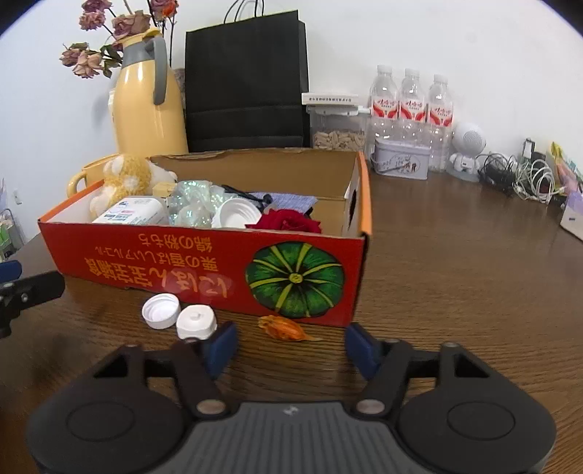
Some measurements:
please estimate depth for the spot at (259, 249)
A: 9.7 inches B: 5.9 inches
B
please estimate depth for the small dried orange flower seen at (286, 328)
A: 6.5 inches B: 3.2 inches
A
please estimate depth for the red cloth rose seen at (286, 221)
A: 29.0 inches B: 14.4 inches C: 7.1 inches D: 58.4 inches
C
please estimate depth for the brown wooden table seen at (456, 292)
A: 3.7 inches B: 8.0 inches
B
please estimate depth for the spot at (361, 58)
A: 39.0 inches B: 18.0 inches C: 84.9 inches
B
please estimate depth for the spot at (442, 151)
A: 11.2 inches B: 19.5 inches C: 6.4 inches D: 33.9 inches
B
Which one's further back, the spot at (367, 226) or the spot at (133, 305)?
A: the spot at (133, 305) B: the spot at (367, 226)
A
